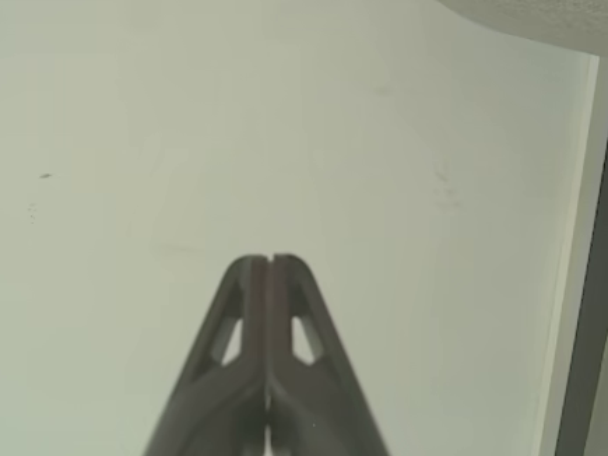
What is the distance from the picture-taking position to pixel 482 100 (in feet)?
2.087

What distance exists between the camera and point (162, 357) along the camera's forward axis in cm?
70.6

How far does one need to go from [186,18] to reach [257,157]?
0.135m

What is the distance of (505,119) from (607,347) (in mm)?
315

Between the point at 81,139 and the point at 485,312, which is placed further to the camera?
the point at 485,312

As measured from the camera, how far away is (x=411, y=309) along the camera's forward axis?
2.356 ft

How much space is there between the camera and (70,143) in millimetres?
610

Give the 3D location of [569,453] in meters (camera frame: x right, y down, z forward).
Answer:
(0.325, 0.276, 0.820)

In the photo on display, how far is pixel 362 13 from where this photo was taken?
0.594 meters

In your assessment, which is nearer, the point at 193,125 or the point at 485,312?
the point at 193,125

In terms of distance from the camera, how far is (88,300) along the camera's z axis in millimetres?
672

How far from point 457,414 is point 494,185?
0.920 feet

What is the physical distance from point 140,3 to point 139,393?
39.6 centimetres

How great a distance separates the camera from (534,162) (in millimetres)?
666

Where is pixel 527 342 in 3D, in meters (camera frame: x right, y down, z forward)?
(0.248, 0.126, 0.751)

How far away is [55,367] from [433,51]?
487 millimetres

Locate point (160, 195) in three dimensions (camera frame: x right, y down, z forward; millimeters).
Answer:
(-134, -31, 638)

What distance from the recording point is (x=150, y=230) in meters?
0.651

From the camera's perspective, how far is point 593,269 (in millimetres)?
714

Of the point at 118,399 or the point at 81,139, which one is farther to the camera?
the point at 118,399

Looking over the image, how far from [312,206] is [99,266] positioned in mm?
214
